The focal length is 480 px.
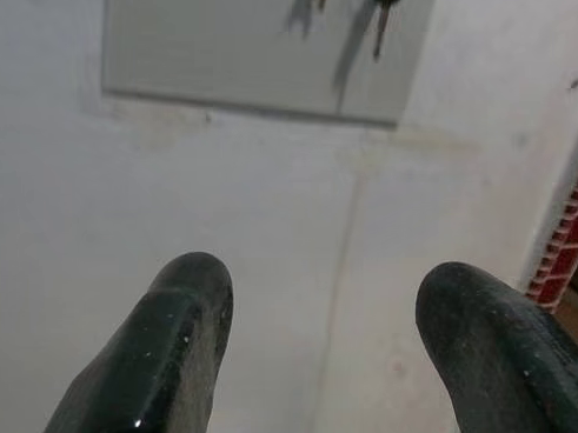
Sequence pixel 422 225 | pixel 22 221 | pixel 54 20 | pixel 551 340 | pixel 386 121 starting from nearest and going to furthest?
1. pixel 551 340
2. pixel 54 20
3. pixel 22 221
4. pixel 386 121
5. pixel 422 225

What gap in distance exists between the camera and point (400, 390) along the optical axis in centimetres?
72.8

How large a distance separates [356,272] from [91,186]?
321 mm

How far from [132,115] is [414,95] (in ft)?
0.95

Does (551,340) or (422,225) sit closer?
(551,340)

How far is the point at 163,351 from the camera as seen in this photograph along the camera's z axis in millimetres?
64

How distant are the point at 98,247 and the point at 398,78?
1.156 ft

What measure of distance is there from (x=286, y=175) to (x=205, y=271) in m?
0.42

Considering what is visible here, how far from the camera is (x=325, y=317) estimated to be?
2.009 feet

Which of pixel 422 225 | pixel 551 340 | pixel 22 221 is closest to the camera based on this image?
pixel 551 340

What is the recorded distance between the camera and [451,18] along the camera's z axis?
493mm

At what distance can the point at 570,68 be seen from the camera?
22.55 inches

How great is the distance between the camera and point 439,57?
20.01 inches

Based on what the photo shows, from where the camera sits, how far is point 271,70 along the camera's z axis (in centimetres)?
45.7

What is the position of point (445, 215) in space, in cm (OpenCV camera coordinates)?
(19.8, 0.0, 60.6)

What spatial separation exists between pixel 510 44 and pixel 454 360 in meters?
0.54

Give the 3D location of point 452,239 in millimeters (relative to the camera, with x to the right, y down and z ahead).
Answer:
(215, 31, 627)

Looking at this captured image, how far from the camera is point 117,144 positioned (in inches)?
17.60

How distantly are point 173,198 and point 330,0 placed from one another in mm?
239

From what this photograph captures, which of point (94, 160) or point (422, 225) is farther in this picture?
point (422, 225)

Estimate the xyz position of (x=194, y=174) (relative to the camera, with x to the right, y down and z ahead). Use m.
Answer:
(-0.094, -0.041, 0.483)

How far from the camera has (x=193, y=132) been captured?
464 millimetres

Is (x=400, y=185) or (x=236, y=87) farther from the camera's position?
(x=400, y=185)
